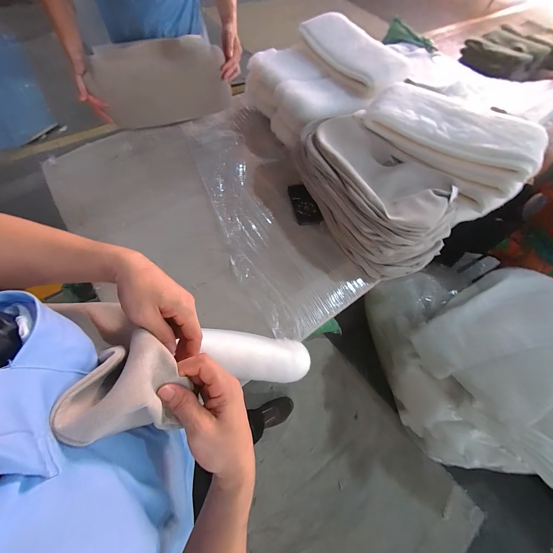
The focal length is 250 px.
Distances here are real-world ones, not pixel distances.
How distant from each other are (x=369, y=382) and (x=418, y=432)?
0.269m

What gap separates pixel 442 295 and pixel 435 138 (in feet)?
2.186

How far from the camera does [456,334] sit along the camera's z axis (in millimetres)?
881

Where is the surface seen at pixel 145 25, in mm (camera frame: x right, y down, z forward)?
(-425, -815, 805)

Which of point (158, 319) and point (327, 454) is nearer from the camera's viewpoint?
point (158, 319)

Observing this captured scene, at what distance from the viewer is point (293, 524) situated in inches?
40.57

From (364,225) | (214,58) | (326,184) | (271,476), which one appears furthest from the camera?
(271,476)

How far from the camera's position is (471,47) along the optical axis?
1.702 meters

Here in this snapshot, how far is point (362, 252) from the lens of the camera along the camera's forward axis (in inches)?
27.65

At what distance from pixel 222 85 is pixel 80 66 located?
427mm

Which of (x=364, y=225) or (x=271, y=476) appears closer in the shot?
(x=364, y=225)

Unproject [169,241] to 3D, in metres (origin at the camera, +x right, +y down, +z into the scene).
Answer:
(-0.326, -0.106, 0.757)

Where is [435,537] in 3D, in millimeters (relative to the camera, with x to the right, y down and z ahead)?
(655, 1071, 1018)

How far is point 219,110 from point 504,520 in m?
2.108

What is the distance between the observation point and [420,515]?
1056 millimetres

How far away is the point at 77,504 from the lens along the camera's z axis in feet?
0.592

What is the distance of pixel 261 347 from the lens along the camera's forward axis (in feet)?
1.476

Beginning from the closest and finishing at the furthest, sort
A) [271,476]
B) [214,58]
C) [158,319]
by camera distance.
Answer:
1. [158,319]
2. [214,58]
3. [271,476]

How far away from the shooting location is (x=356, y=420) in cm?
118.4

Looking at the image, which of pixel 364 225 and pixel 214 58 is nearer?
pixel 364 225

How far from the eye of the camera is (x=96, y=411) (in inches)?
8.50

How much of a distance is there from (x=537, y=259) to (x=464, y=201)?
0.626m

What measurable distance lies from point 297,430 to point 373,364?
0.492m
